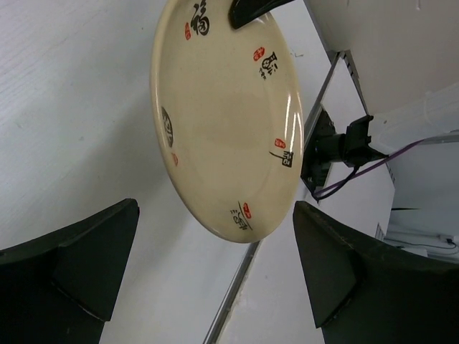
Looking down the gripper's axis, how far ahead of the tips is the tan plate at pixel (225,89)? Answer: 2.8 in
How much lateral travel brings the tool tip in line with the tan plate at pixel (225,89)? Answer: Right by 0.2 in
